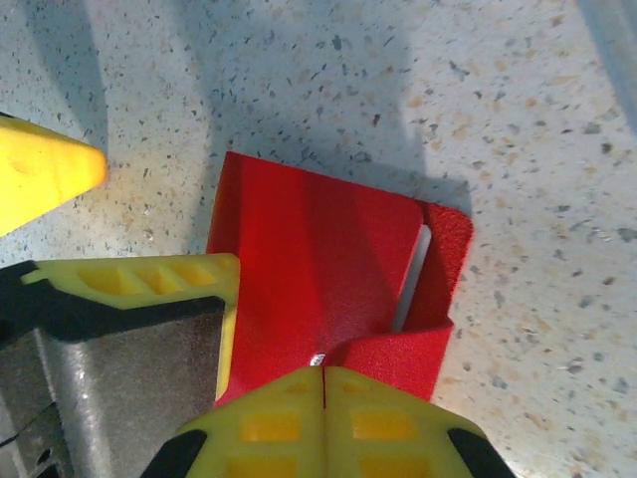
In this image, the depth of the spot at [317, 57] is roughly 128 mm.
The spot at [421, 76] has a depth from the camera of 112 mm.
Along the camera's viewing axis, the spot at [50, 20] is 198 mm out.
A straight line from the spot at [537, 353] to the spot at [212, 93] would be 139 mm long.
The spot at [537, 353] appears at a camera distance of 100 mm.
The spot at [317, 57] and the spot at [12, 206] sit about 134 mm from each other.
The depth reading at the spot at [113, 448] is 79 mm.
